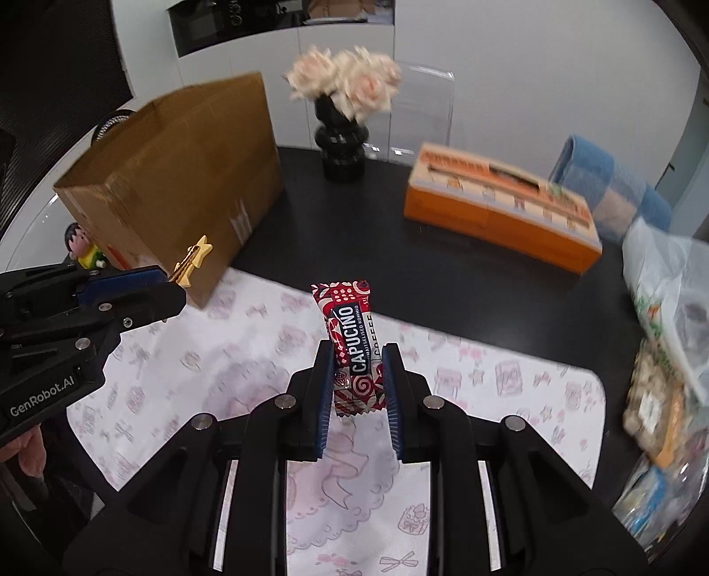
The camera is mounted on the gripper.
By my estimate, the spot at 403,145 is 103 cm from the camera.
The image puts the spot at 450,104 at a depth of 78 cm.
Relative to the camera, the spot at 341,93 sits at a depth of 29 cm.
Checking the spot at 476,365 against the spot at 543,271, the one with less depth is the spot at 476,365.
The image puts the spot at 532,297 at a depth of 33 cm.
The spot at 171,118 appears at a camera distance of 37 cm.
